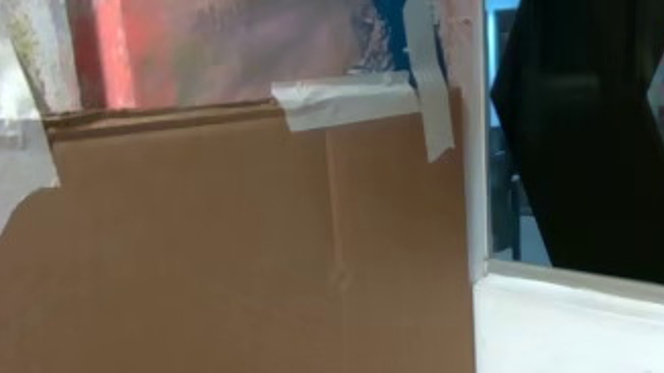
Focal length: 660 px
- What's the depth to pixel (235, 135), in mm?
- ~594mm
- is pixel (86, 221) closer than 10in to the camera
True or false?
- false
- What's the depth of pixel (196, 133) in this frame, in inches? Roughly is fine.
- ~22in
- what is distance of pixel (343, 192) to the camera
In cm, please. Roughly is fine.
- ~68cm
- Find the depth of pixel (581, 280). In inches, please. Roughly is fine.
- ~30in
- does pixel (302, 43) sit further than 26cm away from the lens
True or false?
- true
